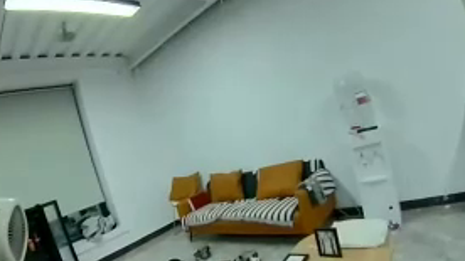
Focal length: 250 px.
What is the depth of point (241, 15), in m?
2.585
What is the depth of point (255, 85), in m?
2.660
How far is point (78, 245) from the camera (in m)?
2.894
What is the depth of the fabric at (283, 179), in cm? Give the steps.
Physical size ~ 43.6 cm
Endpoints: (258, 183), (300, 177)
Size in pixels = sqrt((300 - 258)**2 + (183 - 177)**2) = 42 px
Distance = focal length * physical size / size in pixels = 250 * 43.6 / 42 = 259.5 cm
